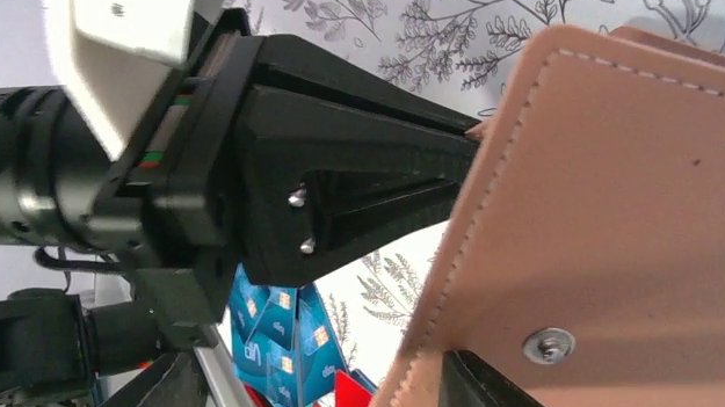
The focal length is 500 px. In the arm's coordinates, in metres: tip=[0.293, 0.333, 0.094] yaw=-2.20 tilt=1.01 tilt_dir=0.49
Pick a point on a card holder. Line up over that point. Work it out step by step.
Card holder: pixel (624, 237)
Spot straight below the gripper: (576, 305)
Gap right in the image ≈ 0.040 m
Gap up in the image ≈ 0.029 m
Image right, in the arm's axes = (cos(yaw), sin(yaw)) = (cos(-2.20), sin(-2.20)) = (-0.589, -0.808)
Image up, in the arm's axes = (-sin(yaw), cos(yaw)) = (0.808, -0.589)
Move = gap right * image right + gap up * image up = 0.040 * (-0.589, -0.808) + 0.029 * (0.808, -0.589) = (0.000, -0.049) m
Target = tip + move = (0.293, 0.333) + (0.000, -0.049) = (0.293, 0.284) m
Length of the move = sqrt(0.000^2 + (-0.049)^2) = 0.049 m
Lined up before the move (within 0.02 m)? 0.049 >= 0.02, so no
